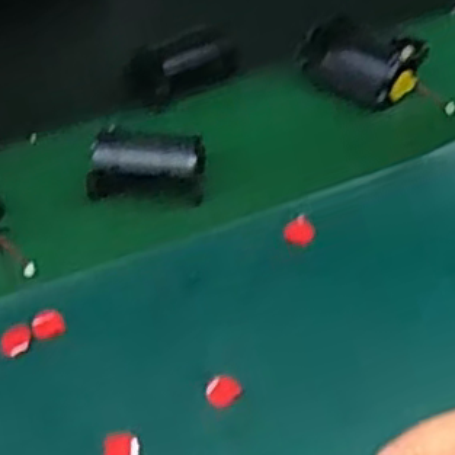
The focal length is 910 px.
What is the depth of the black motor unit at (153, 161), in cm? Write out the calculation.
Edge pixels: (90, 160), (205, 166)
Physical size ~ 7.0 cm
Size in pixels = sqrt((205 - 90)**2 + (166 - 160)**2) = 115 px
Depth = focal length * physical size / size in pixels = 910 * 7.0 / 115 = 55.4 cm
